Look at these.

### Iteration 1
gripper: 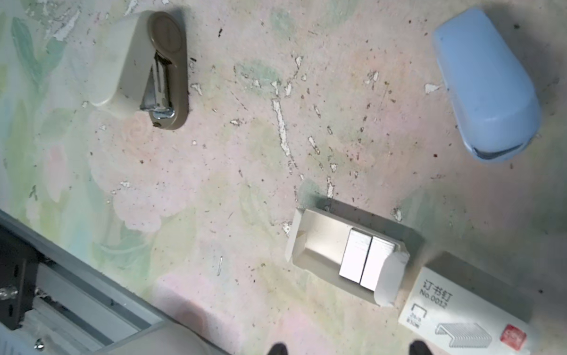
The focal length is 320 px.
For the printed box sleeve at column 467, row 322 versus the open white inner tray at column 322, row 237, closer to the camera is the printed box sleeve.
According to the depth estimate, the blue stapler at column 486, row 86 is 0.103 m from the camera.
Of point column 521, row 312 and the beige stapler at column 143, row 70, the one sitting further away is the beige stapler at column 143, row 70.
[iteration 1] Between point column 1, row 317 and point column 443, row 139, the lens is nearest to point column 443, row 139.

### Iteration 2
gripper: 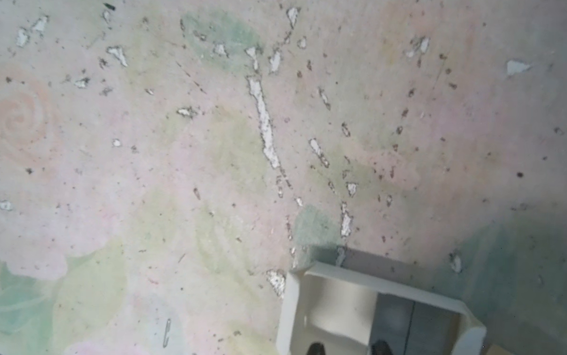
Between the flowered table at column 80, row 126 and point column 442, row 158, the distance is 0.150 m.
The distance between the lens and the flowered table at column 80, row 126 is 0.156 m.
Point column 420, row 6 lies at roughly 0.098 m from the camera.
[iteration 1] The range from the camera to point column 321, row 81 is 0.180 m.
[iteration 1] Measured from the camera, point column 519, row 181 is 0.131 m away.

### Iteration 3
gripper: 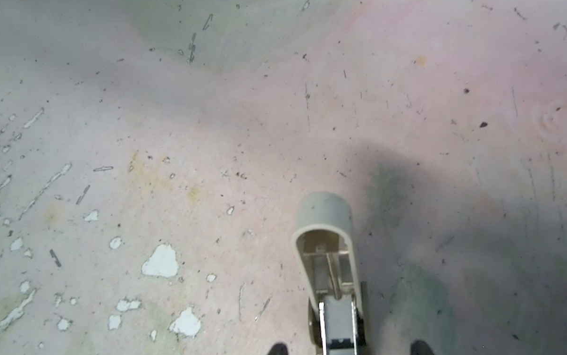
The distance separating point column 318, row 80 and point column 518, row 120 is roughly 0.121 m.
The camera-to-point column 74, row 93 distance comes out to 0.245 m.

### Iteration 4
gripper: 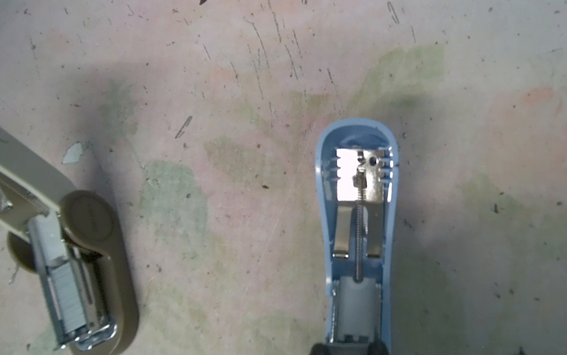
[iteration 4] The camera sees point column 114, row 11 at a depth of 0.204 m.
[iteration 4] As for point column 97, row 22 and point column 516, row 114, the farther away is point column 97, row 22.
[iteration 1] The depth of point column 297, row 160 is 0.190 m.
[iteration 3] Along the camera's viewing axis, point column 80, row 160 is 0.231 m out.
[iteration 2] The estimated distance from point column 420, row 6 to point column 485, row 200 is 0.064 m.
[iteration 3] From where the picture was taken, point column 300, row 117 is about 0.197 m away.
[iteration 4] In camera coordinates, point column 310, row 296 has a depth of 0.132 m.
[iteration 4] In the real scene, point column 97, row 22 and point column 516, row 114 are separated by 0.226 m, point to point.
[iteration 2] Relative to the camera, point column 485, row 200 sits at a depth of 0.095 m.
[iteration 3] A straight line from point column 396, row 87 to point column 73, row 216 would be 0.210 m long.
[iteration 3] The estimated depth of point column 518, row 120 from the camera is 0.161 m.
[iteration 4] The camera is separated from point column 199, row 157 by 0.164 m.
